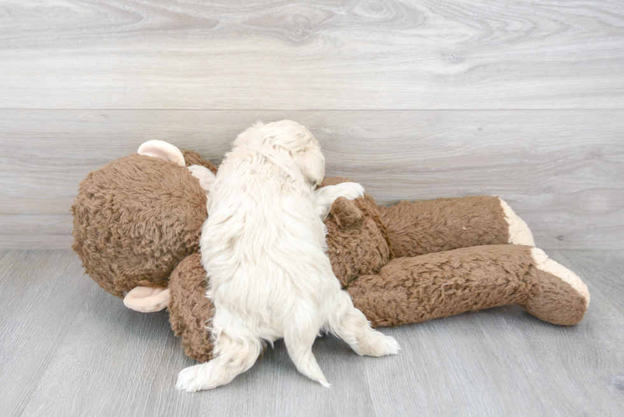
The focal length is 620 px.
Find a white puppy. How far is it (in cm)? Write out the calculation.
Position in the image: (274, 258)
Edges: (272, 124), (298, 370)
Span in the image = √((298 - 272)² + (370 - 124)²) = 247 px
Real span ≈ 27.0 cm
Distance from the camera = focal length × real span / span in the image = 620 × 27.0 / 247 = 67.8 cm
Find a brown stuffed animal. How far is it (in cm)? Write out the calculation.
Position in the image: (362, 251)
Edges: (76, 225), (584, 286)
Span in the image = √((584 - 76)² + (286 - 225)²) = 512 px
Real span ≈ 62.2 cm
Distance from the camera = focal length × real span / span in the image = 620 × 62.2 / 512 = 75.3 cm
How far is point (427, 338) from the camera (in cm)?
75.4
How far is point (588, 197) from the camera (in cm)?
91.7
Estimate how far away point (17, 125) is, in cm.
85.7
